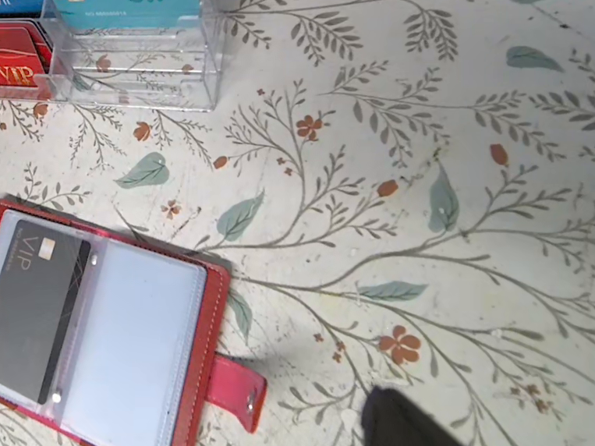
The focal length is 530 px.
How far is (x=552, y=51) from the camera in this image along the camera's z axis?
30.2 cm

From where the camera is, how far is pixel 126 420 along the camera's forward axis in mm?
273

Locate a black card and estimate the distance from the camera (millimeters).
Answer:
(30,320), 287 millimeters

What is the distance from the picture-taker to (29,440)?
0.287m

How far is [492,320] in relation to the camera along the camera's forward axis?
28.5cm

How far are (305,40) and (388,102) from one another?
0.183 feet

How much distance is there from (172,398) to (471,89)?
20.8 centimetres

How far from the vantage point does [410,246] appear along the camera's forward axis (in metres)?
0.291

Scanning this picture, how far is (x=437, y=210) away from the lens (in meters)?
0.293

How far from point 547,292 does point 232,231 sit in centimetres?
13.6

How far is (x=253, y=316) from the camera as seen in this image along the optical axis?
11.42 inches

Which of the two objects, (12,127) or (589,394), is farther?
(12,127)

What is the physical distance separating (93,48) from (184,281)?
0.158 m

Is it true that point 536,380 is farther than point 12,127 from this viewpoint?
No

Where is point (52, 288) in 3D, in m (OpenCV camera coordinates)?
(-0.138, 0.038, 0.288)

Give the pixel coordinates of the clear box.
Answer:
(141, 61)

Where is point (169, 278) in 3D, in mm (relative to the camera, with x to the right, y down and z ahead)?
(-68, 29, 285)

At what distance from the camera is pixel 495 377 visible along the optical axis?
0.281 meters

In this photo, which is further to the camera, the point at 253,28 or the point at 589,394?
the point at 253,28
